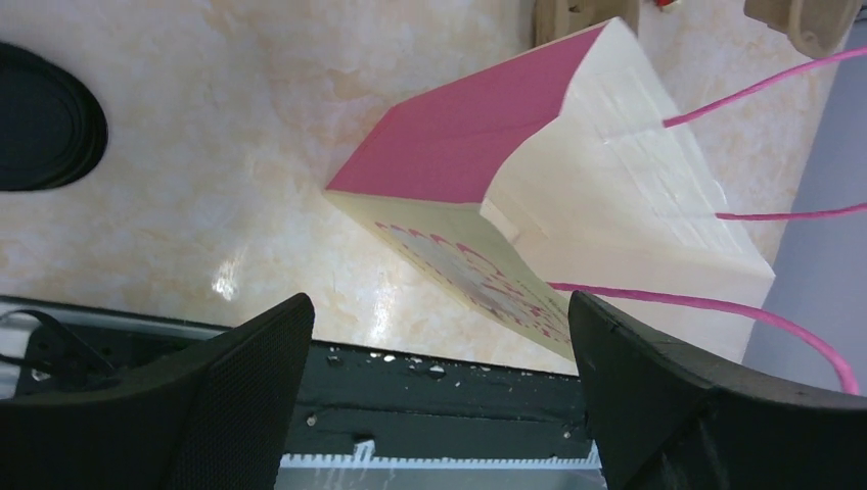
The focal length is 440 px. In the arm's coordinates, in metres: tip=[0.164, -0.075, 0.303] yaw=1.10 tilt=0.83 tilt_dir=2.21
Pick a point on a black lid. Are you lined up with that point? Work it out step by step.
Black lid: at (52, 117)
Going straight down, the gripper lands at: (302, 222)
Offset right in the image ≈ -0.163 m
Offset up in the image ≈ 0.081 m
Image right, in the arm's axes = (cos(yaw), sin(yaw)) = (cos(1.10), sin(1.10)) = (0.454, 0.891)
Image up, in the arm's axes = (-sin(yaw), cos(yaw)) = (-0.891, 0.454)
Move = offset right × image right + offset up × image up = -0.163 × (0.454, 0.891) + 0.081 × (-0.891, 0.454) = (-0.146, -0.108) m
New position = tip + move = (0.164, -0.075) + (-0.146, -0.108) = (0.018, -0.183) m
Length of the move = √((-0.146)² + (-0.108)²) = 0.182 m
Lined up (within 0.02 m)? 0.182 ≥ 0.02, so no
